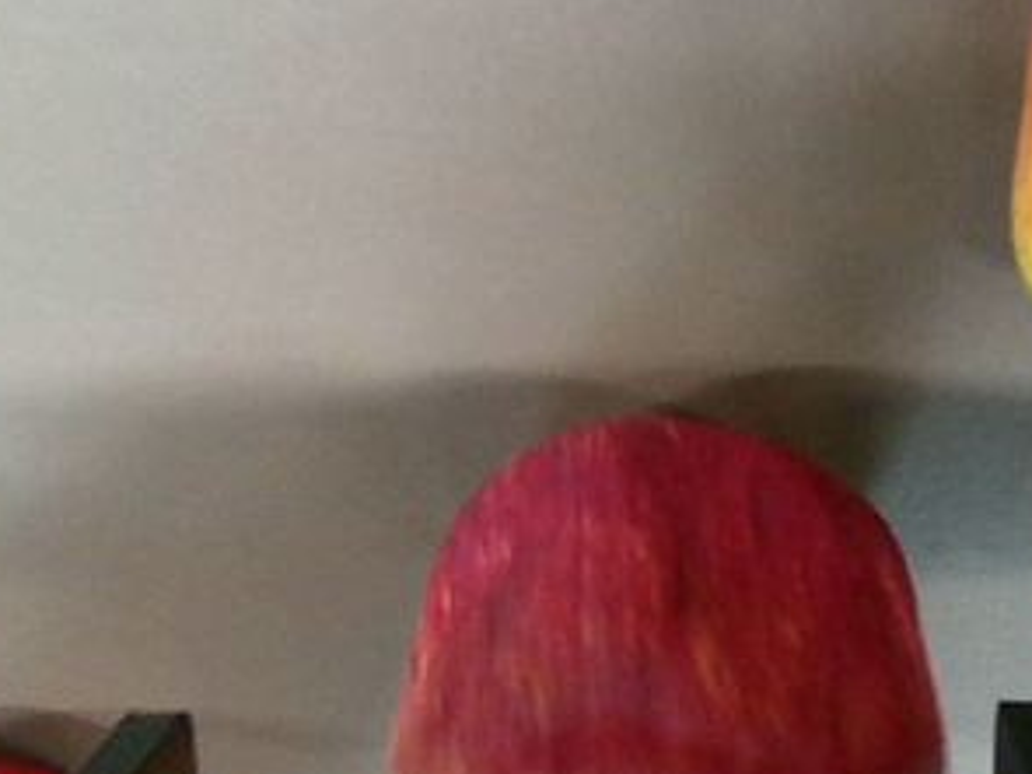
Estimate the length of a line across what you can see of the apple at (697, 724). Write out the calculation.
True size ≈ 6.1 cm
Edges: (397, 724), (939, 724)
Apparent size = 939 - 397 = 542 px
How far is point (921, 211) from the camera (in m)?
0.178
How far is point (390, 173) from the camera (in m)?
0.180
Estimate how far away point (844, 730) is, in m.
0.143
